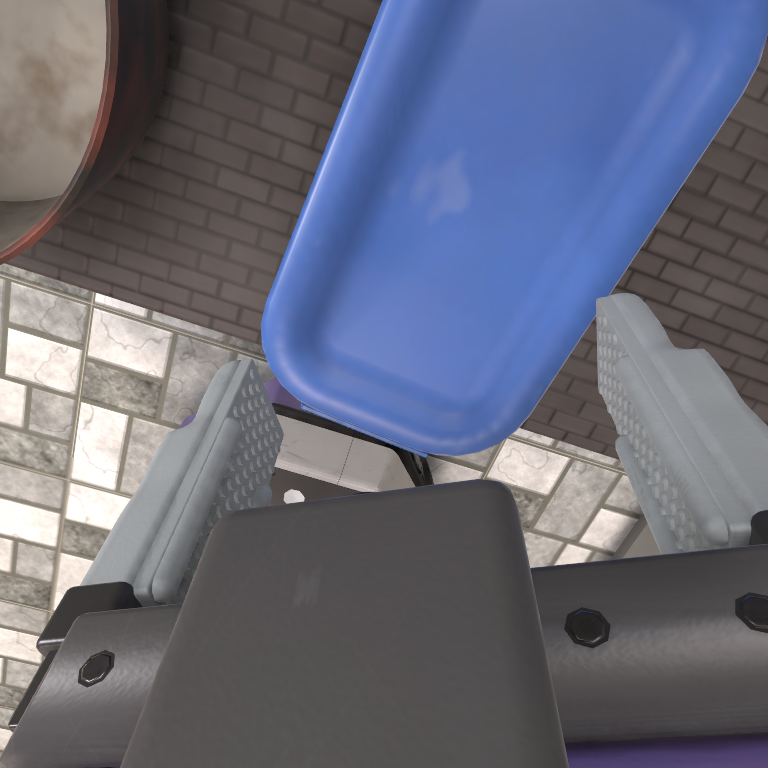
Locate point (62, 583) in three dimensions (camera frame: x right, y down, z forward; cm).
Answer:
(-73.2, 45.4, 130.0)

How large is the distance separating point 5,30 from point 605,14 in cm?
20.0

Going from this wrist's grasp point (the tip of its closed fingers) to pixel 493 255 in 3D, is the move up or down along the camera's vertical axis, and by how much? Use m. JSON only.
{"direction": "up", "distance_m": 0.036}

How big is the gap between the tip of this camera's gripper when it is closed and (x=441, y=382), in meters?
0.039

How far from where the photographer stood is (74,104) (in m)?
0.211

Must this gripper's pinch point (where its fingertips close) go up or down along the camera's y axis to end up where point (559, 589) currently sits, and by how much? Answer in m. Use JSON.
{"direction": "down", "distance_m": 0.028}

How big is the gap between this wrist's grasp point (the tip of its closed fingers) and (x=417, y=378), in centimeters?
3.8

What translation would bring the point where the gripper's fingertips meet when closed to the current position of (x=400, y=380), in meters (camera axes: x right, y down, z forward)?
(-0.006, 0.002, 0.038)

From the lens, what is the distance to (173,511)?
11.1cm

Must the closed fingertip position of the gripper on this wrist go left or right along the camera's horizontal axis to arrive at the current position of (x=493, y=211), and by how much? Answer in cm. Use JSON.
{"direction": "right", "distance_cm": 2.1}

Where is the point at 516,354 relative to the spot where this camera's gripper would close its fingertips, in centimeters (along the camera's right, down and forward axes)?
(3.3, -0.7, 3.3)

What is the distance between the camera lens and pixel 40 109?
21.2cm

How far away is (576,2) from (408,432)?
13.4 cm

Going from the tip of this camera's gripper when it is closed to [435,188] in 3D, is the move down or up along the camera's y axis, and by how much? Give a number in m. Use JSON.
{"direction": "up", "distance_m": 0.054}

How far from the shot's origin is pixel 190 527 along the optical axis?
4.26 inches

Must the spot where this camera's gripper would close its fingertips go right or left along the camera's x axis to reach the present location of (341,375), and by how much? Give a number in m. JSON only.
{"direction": "left", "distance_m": 0.026}

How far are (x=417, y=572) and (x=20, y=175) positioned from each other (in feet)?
0.808

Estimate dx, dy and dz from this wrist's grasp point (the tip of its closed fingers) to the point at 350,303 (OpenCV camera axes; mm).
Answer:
(-22, -23, 26)

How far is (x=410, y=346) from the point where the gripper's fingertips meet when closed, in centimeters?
3.4

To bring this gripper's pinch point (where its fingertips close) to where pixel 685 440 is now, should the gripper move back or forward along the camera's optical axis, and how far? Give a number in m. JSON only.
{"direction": "back", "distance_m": 0.061}
